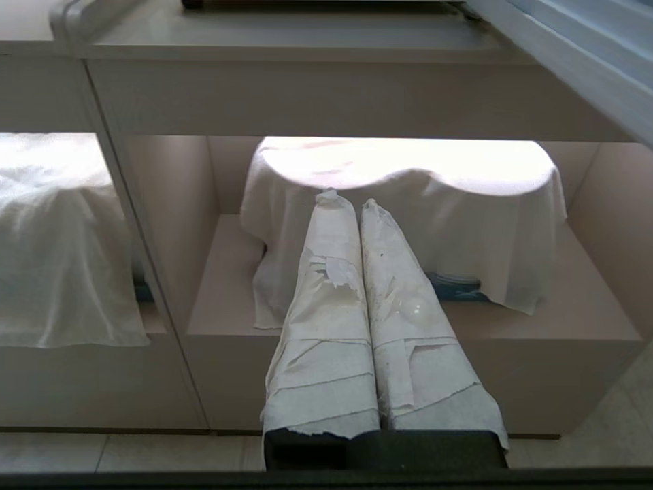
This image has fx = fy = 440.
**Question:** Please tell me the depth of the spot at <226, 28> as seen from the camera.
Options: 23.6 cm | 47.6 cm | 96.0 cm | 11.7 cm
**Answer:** 47.6 cm

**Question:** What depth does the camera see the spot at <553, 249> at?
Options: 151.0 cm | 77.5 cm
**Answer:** 77.5 cm

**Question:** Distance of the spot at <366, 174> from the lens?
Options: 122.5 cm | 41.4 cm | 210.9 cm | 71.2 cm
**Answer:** 71.2 cm

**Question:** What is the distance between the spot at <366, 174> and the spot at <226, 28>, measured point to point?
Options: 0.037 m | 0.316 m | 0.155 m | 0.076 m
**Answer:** 0.316 m

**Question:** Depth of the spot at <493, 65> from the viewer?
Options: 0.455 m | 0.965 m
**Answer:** 0.455 m

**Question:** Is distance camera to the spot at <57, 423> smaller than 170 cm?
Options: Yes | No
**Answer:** Yes

